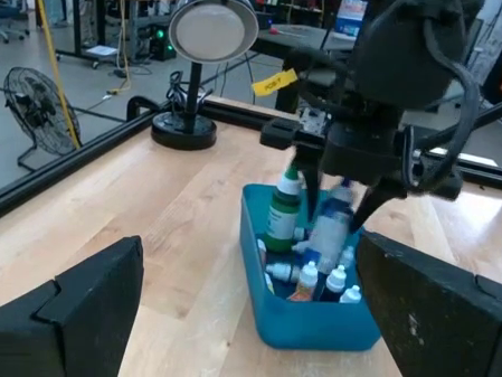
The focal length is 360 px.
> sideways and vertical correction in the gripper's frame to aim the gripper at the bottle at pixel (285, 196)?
Right: 2.6 inches and down: 3.7 inches
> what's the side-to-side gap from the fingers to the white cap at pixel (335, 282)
Right: 4.0 inches
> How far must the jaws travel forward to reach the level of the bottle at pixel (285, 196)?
10.2 inches
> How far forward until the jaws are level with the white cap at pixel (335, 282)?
7.3 inches
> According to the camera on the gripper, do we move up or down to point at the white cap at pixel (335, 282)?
Down
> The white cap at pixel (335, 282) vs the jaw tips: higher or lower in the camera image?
Lower
